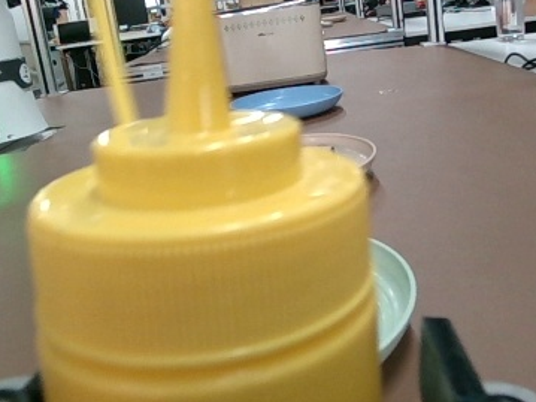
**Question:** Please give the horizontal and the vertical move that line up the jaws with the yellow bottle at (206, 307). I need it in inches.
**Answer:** Left 0.2 in, up 1.6 in

